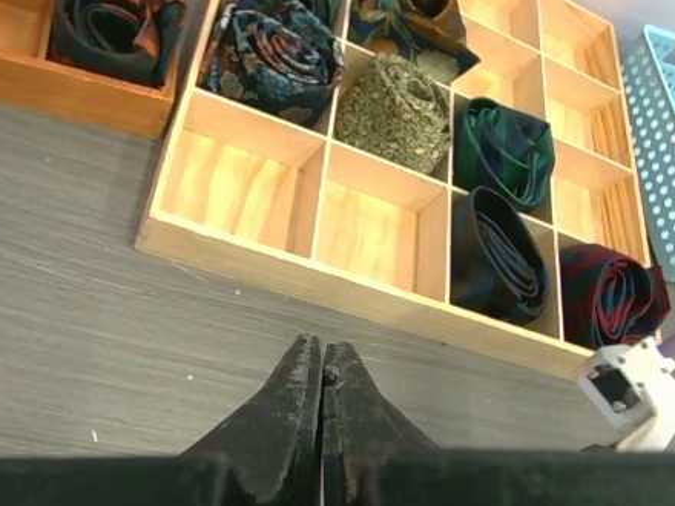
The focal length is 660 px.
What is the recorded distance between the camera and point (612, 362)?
31.6 centimetres

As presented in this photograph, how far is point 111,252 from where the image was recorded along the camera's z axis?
1.450 feet

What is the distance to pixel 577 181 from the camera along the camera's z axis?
0.68 metres

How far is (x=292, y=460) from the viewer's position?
0.08 meters

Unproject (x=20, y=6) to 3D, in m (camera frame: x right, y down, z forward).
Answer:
(-0.232, -0.180, 0.484)

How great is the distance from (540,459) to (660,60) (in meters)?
0.86

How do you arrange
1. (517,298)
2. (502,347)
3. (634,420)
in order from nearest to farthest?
1. (634,420)
2. (517,298)
3. (502,347)

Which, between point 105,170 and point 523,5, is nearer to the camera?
point 105,170

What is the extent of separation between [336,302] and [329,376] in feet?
1.22

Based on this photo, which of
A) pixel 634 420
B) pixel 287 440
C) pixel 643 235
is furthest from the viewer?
pixel 643 235

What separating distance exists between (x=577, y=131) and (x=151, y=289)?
0.50m

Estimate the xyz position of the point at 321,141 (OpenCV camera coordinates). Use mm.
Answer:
(-12, -84, 504)

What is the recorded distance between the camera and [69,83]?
17.31 inches

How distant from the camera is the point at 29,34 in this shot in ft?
1.57

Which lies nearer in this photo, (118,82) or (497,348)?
(118,82)

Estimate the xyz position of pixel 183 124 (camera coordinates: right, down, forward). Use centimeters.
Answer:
(-11.6, -9.6, 50.0)

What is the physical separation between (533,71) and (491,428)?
0.37m

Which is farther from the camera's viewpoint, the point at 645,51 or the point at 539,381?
the point at 645,51

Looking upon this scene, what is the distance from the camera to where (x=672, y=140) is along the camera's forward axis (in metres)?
0.68

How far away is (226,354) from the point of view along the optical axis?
1.462 feet

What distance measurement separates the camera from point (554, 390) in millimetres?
558

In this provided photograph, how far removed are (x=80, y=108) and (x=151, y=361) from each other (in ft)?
0.60

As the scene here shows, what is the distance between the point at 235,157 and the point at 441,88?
0.20 m
